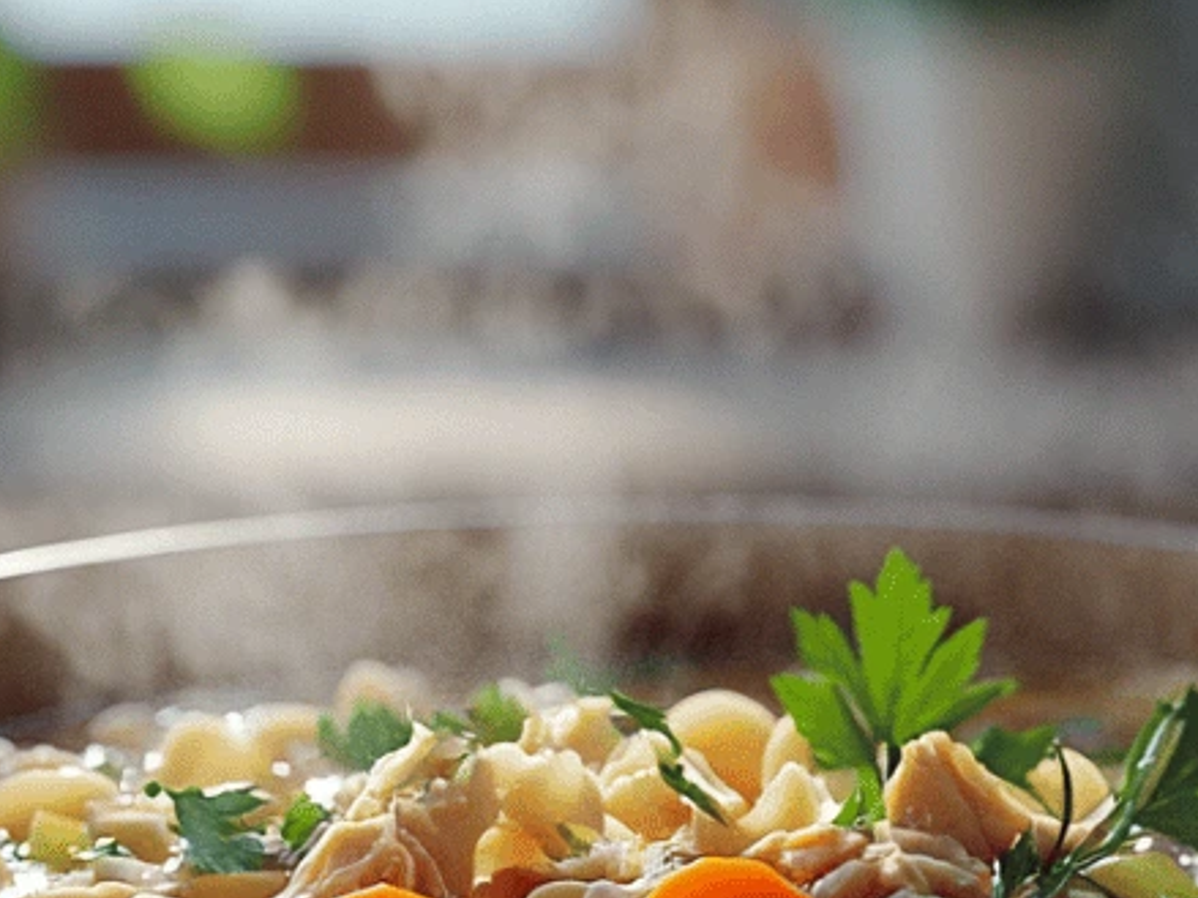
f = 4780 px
Question: Before I do anything, I need to know how wide the green herb flake at <882, 672> is. Answer in m. Round it.
Answer: 0.02

Question: Tell me the distance between the camera and the parsley garnish at <1166, 801>. Answer in m. Round it.
Answer: 0.39

Question: How far does the green herb flake at <882, 672> lie from the point of view of this shot? Answer in m. Round it.
Answer: 0.40

